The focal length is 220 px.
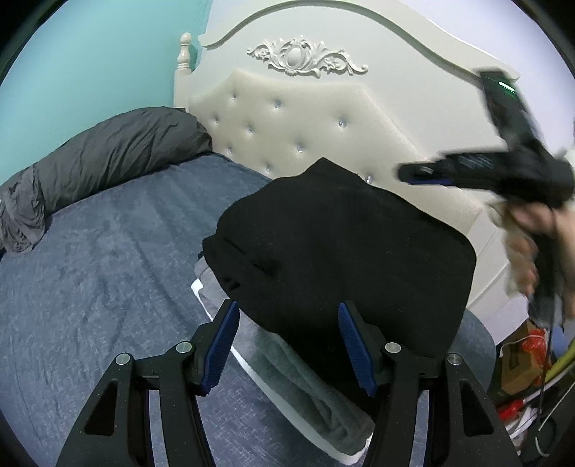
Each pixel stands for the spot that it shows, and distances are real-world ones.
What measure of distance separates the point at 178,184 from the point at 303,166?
1.237 ft

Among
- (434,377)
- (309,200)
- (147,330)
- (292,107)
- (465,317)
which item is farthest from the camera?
(292,107)

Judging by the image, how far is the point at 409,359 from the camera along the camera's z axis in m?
0.06

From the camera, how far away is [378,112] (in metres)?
0.36

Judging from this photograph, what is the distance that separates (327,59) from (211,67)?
49.9 cm

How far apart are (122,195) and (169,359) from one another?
26.96 inches

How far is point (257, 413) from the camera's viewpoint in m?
0.23

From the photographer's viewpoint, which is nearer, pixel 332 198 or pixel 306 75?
pixel 332 198

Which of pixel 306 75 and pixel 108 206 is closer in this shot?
pixel 306 75

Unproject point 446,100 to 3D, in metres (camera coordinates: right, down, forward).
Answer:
(0.294, -0.265, 0.260)

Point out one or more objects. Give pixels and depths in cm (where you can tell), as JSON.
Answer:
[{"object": "cream tufted headboard", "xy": [306, 119], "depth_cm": 46.7}, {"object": "blue bed cover", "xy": [108, 269], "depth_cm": 35.5}, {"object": "folded grey garment", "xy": [306, 377]}, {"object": "folded black garment", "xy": [341, 244]}, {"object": "rolled grey duvet", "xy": [108, 155], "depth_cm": 48.1}]

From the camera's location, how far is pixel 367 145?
16.02 inches

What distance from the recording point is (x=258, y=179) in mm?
638

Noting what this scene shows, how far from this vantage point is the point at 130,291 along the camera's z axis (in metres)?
0.34

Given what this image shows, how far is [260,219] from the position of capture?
17.8cm

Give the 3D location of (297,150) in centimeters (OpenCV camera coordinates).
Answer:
(2.5, -23.7, 52.8)

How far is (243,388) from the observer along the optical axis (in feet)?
0.84

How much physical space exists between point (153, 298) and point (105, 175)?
1.603 feet
